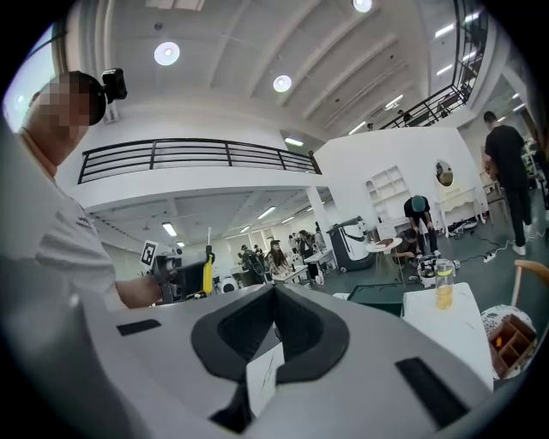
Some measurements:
Input: Would you say the spot at pixel 284,199 is behind the spot at 377,296, depth-wise, from the camera's view?
Output: Yes
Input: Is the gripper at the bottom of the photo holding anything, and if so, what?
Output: No object can clearly be seen held in the gripper.
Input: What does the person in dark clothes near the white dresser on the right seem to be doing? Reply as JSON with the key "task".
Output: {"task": "bending over to handle something near the floor"}
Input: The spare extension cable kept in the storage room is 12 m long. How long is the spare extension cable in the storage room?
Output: The spare extension cable is 12 m long.
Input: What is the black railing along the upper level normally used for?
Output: Stopping people from falling
